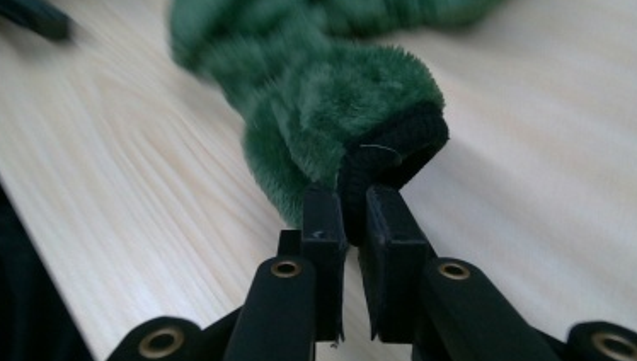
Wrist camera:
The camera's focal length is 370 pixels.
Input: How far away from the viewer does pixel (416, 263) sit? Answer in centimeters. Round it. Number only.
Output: 7
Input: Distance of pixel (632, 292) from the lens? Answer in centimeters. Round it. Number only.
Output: 12
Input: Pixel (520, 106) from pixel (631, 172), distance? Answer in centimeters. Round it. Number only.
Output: 5
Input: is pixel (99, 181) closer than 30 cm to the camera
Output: yes
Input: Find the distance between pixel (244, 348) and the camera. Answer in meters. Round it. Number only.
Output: 0.05
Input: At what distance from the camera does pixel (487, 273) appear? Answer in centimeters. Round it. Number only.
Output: 13
